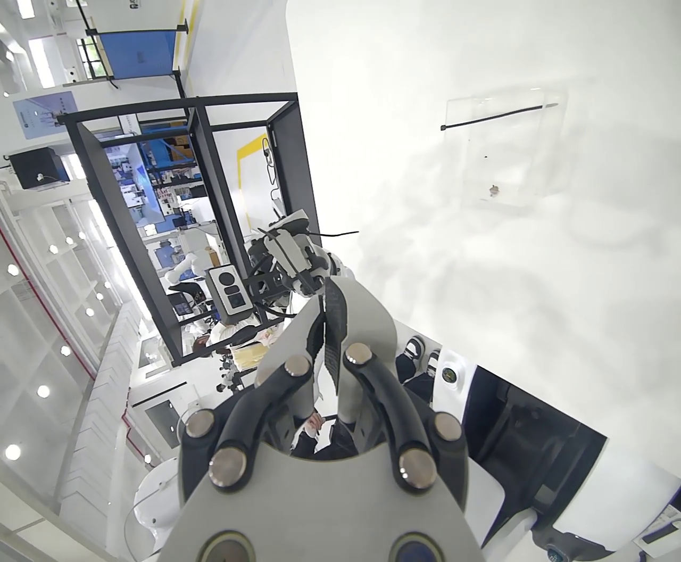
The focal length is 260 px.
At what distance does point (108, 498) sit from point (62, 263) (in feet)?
11.944

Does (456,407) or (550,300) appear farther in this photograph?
(456,407)

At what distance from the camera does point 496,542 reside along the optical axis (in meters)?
0.387

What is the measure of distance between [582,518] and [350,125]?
1.003 metres

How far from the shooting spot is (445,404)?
2.490ft

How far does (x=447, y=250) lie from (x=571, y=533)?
833 millimetres

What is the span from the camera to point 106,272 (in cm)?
469.1

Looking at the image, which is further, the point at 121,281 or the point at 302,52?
the point at 121,281

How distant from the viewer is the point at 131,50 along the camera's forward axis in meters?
2.677

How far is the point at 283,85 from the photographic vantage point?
150.3cm

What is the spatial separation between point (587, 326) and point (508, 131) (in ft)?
0.690

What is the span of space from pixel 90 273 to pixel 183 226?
2129 millimetres

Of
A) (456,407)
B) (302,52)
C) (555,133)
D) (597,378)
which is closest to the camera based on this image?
(555,133)

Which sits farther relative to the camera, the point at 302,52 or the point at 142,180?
the point at 142,180

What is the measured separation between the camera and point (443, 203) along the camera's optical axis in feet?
1.102

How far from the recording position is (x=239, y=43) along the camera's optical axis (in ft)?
6.033

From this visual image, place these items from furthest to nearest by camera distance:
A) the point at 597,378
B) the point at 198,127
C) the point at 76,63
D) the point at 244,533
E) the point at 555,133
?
the point at 76,63 → the point at 198,127 → the point at 597,378 → the point at 555,133 → the point at 244,533

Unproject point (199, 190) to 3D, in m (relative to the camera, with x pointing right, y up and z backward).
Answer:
(-2.145, 1.489, -4.080)

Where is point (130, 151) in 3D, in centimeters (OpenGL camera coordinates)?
(-285.0, 188.3, -346.6)

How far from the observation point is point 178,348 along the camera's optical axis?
2.972 feet

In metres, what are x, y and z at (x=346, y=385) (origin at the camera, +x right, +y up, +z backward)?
(0.005, -0.034, -0.087)

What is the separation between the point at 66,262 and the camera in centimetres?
414.7

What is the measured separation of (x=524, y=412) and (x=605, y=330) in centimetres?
58.1
